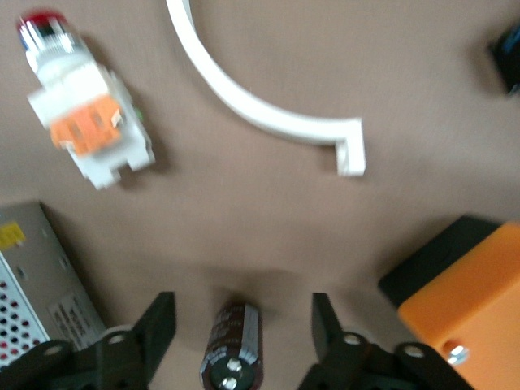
how far left right up down to get on the capacitor at x=231, y=366
Give it in inches. Format: JSON Count right and down as positive.
=> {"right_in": -0.1, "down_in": 0.4}
please estimate depth for the capacitor at x=231, y=366
Give it in inches. Format: JSON
=> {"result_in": 5.5}
